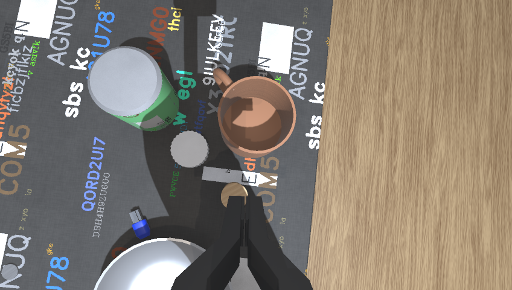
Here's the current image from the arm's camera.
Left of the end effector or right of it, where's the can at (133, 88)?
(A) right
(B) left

B

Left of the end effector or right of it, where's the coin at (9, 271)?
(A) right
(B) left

B

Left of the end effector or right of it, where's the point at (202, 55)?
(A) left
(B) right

A

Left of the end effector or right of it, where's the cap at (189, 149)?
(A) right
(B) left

B

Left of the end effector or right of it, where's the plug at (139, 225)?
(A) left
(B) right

A

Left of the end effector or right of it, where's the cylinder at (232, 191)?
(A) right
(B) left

B

